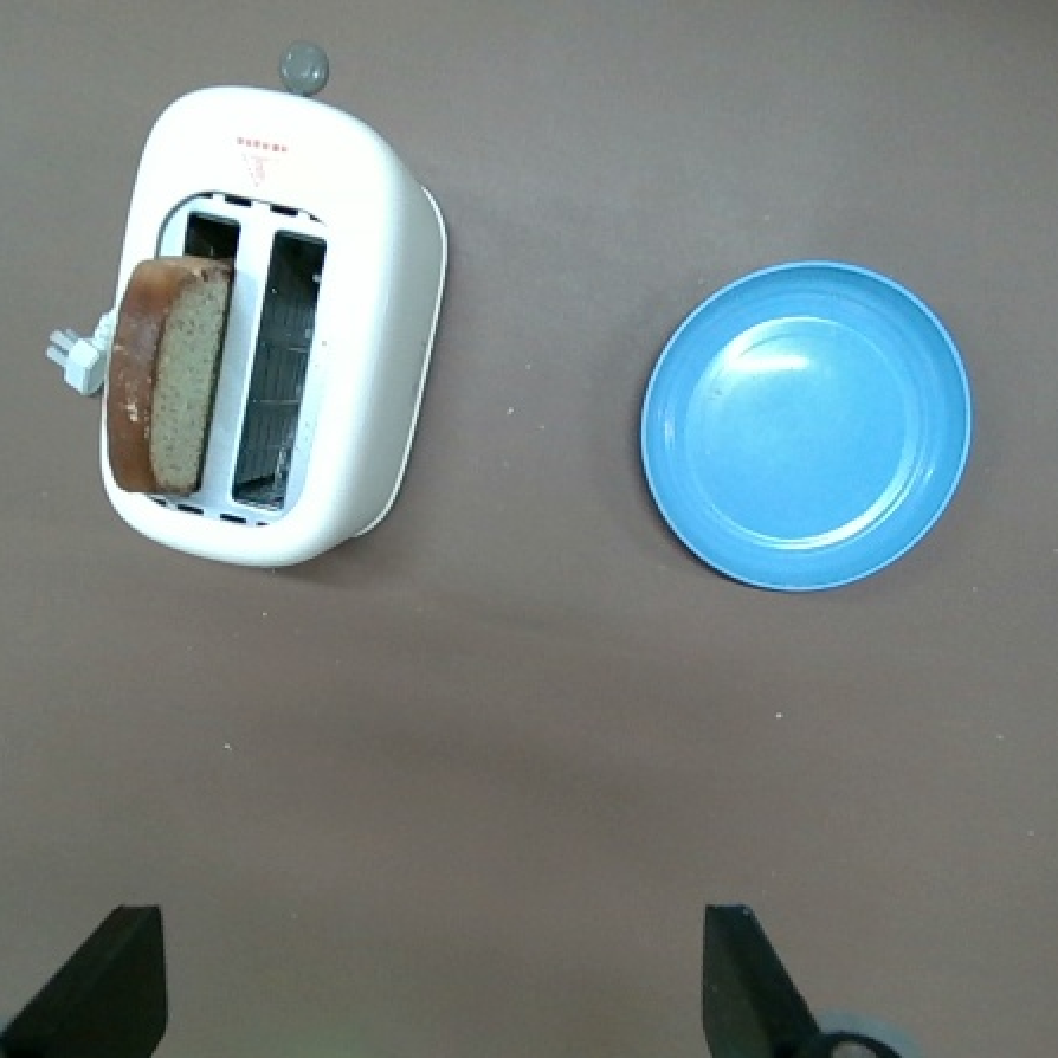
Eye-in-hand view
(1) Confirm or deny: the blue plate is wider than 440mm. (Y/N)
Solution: N
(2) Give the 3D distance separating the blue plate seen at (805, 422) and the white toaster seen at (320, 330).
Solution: approximately 310mm
